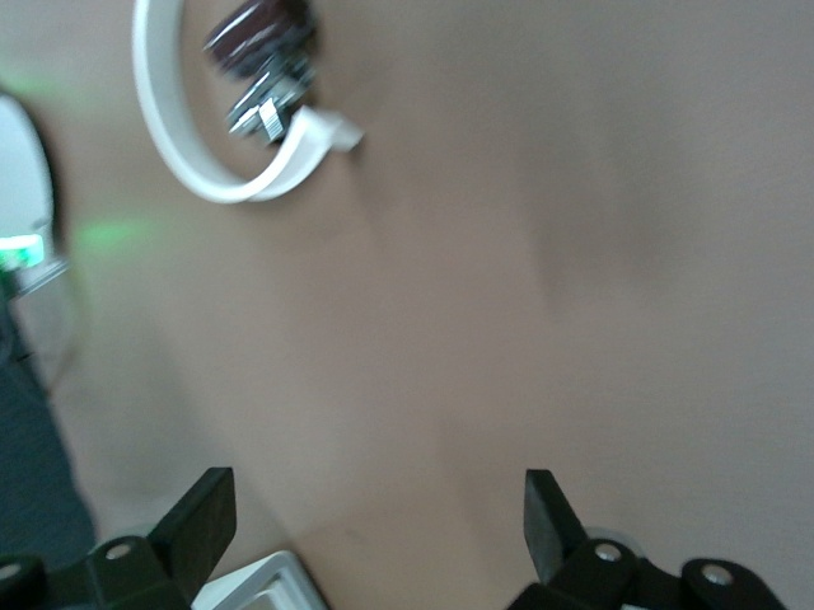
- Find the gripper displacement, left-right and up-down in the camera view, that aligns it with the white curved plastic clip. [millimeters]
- left 37 millimetres; up 145 millimetres
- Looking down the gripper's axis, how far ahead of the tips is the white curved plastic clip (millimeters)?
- 102 millimetres
